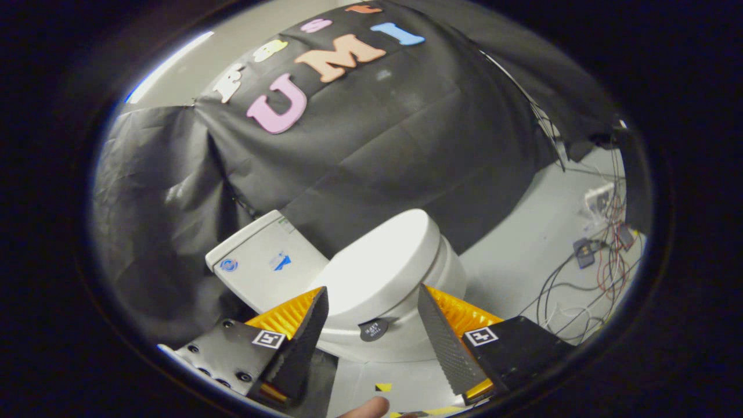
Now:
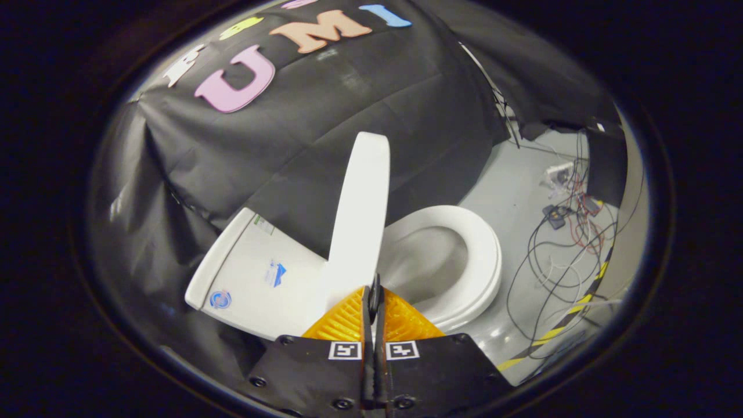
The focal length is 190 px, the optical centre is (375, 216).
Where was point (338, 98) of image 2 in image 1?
[362, 125]
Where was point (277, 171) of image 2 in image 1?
[311, 185]
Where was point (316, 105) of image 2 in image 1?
[343, 131]
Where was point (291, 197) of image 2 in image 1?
[320, 208]
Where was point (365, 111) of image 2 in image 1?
[384, 134]
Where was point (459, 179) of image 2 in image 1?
[490, 208]
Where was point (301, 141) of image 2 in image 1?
[331, 162]
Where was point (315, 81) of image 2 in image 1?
[342, 109]
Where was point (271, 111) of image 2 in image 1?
[307, 135]
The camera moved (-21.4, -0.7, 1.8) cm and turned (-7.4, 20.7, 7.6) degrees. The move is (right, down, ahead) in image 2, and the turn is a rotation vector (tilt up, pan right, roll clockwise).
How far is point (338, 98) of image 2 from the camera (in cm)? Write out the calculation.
Same point in image 1: (362, 125)
Lens distortion: too large to triangulate
Depth by eye ≈ 54.5 cm
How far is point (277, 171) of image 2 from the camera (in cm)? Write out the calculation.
Same point in image 1: (311, 185)
Lens distortion: too large to triangulate
Depth by eye ≈ 59.8 cm
